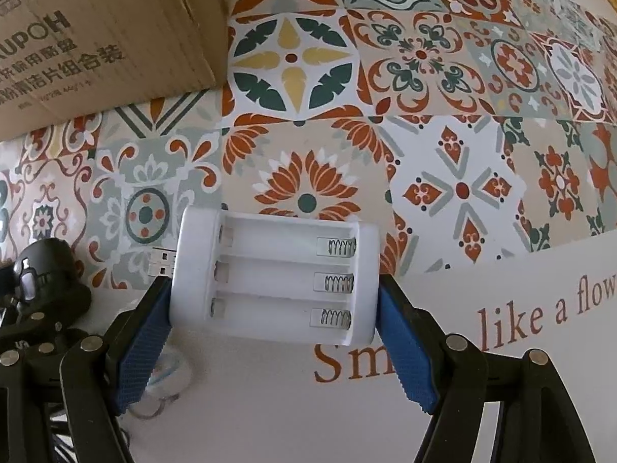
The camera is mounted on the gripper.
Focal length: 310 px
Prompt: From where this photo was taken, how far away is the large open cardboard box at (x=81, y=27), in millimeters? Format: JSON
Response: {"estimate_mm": 117}

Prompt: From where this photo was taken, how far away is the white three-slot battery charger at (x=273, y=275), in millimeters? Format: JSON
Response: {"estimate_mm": 111}

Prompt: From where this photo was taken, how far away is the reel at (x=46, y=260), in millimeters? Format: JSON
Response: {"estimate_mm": 143}

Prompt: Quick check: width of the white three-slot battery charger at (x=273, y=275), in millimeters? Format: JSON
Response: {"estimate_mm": 46}

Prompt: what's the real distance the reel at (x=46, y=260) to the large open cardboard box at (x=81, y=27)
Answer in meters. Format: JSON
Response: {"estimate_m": 0.129}

